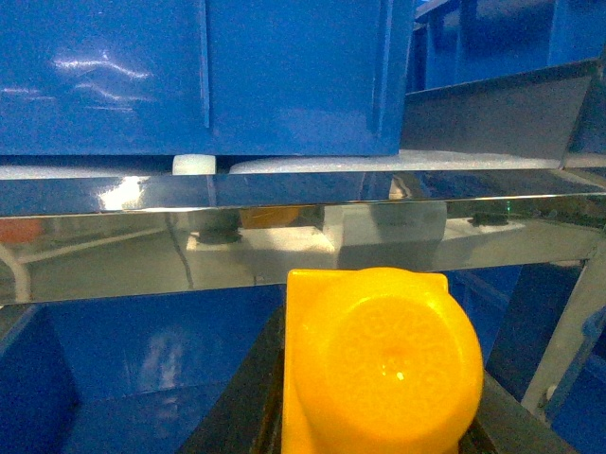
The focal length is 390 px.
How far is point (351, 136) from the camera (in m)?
0.23
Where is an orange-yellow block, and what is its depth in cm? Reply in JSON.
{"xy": [383, 373], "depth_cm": 6.1}
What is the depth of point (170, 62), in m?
0.20
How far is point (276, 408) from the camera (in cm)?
6.6
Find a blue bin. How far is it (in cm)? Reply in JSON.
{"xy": [240, 78], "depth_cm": 20.5}
